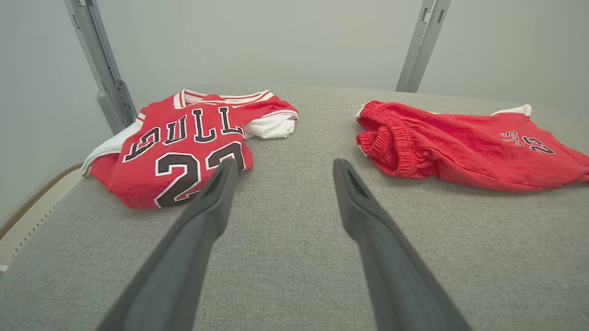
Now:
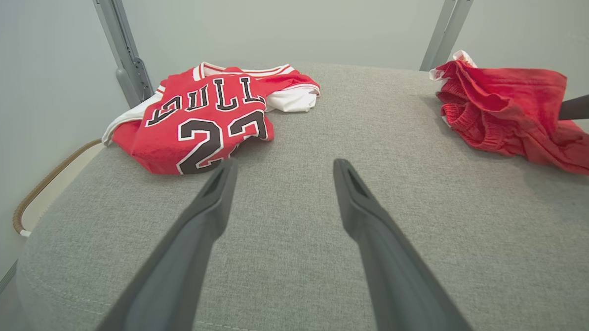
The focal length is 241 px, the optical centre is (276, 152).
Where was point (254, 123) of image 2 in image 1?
[231, 155]
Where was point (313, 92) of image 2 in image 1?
[291, 119]
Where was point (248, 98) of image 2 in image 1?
[226, 129]
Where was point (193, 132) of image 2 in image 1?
[171, 166]
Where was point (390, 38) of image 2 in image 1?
[367, 59]
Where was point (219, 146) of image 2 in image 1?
[196, 179]
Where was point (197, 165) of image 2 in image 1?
[175, 199]
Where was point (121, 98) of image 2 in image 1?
[102, 121]
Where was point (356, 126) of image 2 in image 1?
[333, 151]
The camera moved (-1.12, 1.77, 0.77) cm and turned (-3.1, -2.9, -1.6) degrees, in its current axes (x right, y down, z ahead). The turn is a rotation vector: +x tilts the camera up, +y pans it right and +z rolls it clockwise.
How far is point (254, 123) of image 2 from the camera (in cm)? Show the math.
Match in image 1: (231, 155)
Lens distortion: small
Corrected for the turn = (231, 155) rotated by (3.1, 2.9, 1.6) degrees = (244, 141)
Disparity in y = 141 - 123 = 18 px
Pixels from centre = 141 - 152 = -11 px
Depth = (focal length × move down - pixels from centre × move ahead) / disparity = (241 × 1.77 - (-11) × 0.77) / 18 = (426.57 - (-8.47)) / 18 = 435.04 / 18 = 24.2 cm
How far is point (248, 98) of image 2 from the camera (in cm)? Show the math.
Match in image 1: (226, 129)
Lens distortion: small
Corrected for the turn = (226, 129) rotated by (3.1, 2.9, 1.6) degrees = (239, 115)
Disparity in y = 115 - 98 = 17 px
Pixels from centre = 115 - 152 = -37 px
Depth = (focal length × move down - pixels from centre × move ahead) / disparity = (241 × 1.77 - (-37) × 0.77) / 17 = (426.57 - (-28.49)) / 17 = 455.06 / 17 = 26.8 cm
